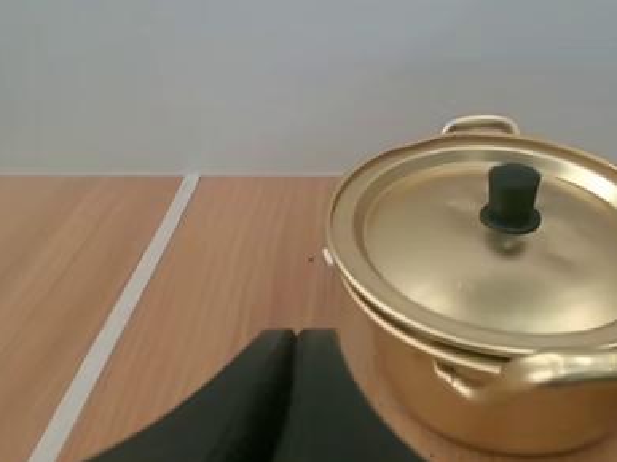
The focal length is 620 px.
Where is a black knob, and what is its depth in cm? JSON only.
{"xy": [510, 214], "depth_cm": 27.8}
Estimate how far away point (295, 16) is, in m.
0.439
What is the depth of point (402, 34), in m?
0.444
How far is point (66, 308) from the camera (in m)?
0.355
